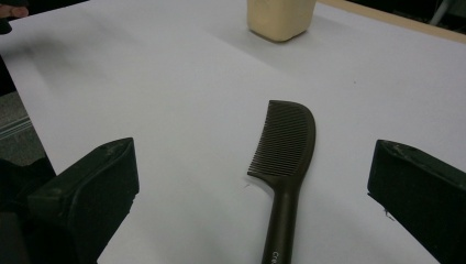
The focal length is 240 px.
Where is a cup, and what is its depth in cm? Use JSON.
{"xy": [280, 17], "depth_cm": 32.5}
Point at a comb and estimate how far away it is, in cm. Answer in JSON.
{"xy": [286, 144], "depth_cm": 22.9}
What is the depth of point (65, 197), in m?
0.054
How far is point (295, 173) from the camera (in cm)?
20.4
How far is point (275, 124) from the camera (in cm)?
25.0
